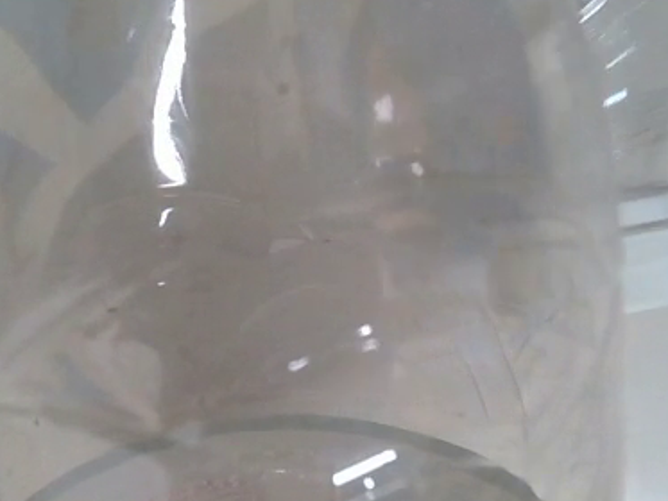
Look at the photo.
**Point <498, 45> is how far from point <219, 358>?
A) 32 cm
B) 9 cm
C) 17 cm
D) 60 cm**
B) 9 cm

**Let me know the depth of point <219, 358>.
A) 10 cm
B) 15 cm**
B) 15 cm

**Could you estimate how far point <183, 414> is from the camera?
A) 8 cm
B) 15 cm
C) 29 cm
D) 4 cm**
B) 15 cm

